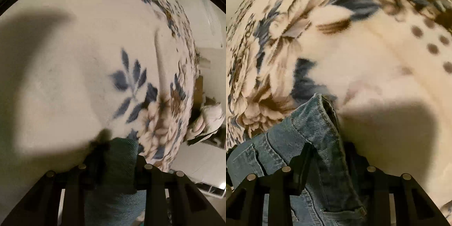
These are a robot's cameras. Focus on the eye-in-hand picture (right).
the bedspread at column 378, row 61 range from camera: 91 millimetres.
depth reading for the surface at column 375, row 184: 61 millimetres.
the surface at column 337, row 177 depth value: 89 millimetres.
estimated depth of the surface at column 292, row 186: 61 millimetres.
